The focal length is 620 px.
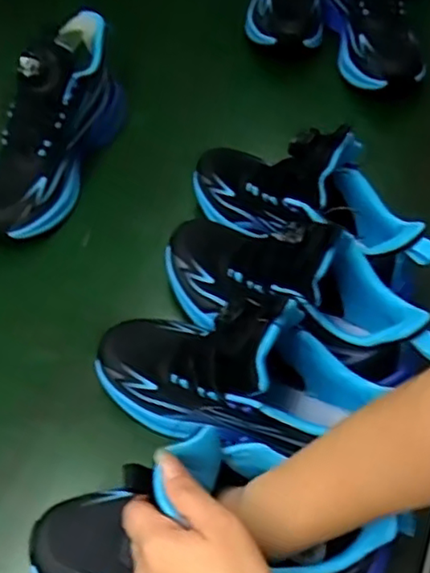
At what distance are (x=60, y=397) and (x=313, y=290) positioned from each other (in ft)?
0.776

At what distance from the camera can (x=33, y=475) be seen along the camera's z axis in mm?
484

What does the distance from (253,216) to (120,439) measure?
23.4 cm

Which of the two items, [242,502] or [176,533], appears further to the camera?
[242,502]

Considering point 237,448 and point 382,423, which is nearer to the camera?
point 382,423

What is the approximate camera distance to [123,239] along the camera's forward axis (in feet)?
2.106

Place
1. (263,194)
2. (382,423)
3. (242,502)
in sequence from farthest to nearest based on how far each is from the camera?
1. (263,194)
2. (242,502)
3. (382,423)

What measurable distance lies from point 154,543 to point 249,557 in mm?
49

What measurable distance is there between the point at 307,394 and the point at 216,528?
203mm

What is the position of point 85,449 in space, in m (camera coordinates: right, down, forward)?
(-0.104, 0.132, 0.496)

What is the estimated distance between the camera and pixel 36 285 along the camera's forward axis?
2.014 ft

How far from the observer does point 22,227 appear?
0.603 metres

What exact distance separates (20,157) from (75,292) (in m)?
0.142

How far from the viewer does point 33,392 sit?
536 millimetres

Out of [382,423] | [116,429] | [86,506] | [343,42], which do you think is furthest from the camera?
[343,42]

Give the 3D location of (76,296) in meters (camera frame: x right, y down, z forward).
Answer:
(-0.133, 0.010, 0.602)

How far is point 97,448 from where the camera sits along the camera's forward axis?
496 mm

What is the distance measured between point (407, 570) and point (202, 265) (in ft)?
0.944

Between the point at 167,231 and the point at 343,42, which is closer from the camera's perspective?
the point at 167,231

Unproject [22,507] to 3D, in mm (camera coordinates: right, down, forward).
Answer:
(-148, 169, 469)

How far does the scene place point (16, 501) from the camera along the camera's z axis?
1.550ft

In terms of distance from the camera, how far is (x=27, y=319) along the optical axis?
58.6 cm

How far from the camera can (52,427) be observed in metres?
0.510
